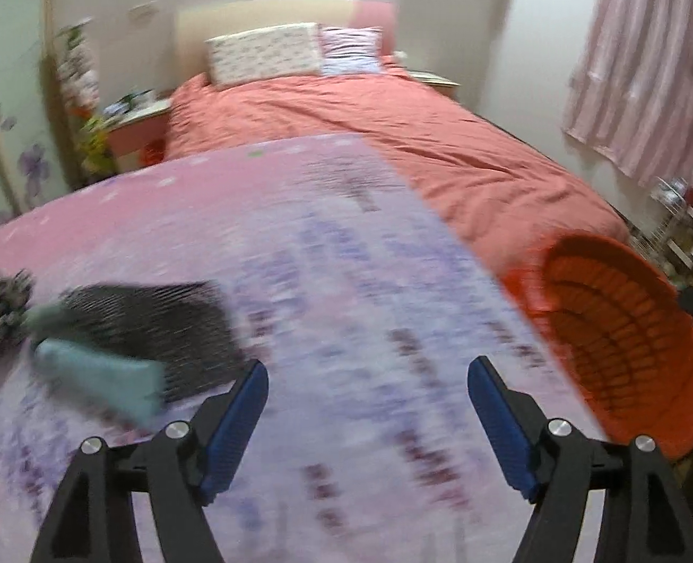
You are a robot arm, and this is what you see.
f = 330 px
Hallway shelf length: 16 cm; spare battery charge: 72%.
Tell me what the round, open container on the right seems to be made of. It seems to be made of plastic.
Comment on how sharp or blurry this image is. The image is soft and blurry, with smeared detail on the nearby patterned surface.
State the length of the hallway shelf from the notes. The hallway shelf is 16 cm long.
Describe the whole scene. A bedroom is seen from behind two dark gripper fingers with blue pads, over a surface with a pink, white and purple pattern. A dark mesh-like item and a teal object lie on the left of that surface, and an orange basket stands to its right. Behind are a bed with a coral cover and pillows, bedside furniture and a pinkish curtain.
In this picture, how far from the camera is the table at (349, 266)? approximately 0.234 m
